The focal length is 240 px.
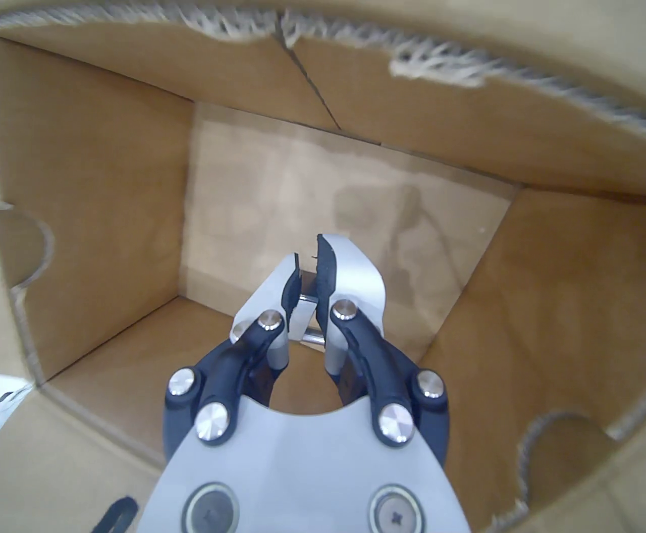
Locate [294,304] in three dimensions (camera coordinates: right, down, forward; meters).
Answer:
(-0.008, 0.022, 0.109)

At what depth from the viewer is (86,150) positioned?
15.0cm

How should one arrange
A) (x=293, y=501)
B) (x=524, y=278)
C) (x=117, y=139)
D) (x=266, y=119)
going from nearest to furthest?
(x=293, y=501) < (x=524, y=278) < (x=117, y=139) < (x=266, y=119)

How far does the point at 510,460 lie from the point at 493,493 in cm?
2.0

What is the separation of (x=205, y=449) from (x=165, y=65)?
157mm

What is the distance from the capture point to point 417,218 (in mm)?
205

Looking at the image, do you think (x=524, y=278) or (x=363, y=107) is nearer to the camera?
(x=363, y=107)

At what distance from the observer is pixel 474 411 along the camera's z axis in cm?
14.7

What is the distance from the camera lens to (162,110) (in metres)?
0.192

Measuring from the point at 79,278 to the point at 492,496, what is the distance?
0.299 metres

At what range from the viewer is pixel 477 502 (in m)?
0.116

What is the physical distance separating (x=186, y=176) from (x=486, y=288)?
293 mm

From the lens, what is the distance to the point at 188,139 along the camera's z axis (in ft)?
0.751

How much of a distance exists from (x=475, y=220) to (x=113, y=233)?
29.7 cm

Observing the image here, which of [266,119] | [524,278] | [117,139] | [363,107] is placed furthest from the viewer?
[266,119]

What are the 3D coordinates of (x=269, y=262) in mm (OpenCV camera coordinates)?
(-46, 8, 252)

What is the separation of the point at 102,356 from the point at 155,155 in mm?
180

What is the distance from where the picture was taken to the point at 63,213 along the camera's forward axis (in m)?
0.150

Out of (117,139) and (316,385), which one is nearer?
(117,139)

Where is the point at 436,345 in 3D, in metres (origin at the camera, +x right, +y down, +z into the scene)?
(0.119, 0.088, 0.227)

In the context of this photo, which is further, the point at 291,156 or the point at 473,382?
the point at 291,156

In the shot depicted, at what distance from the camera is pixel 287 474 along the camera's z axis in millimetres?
51

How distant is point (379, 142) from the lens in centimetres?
18.8
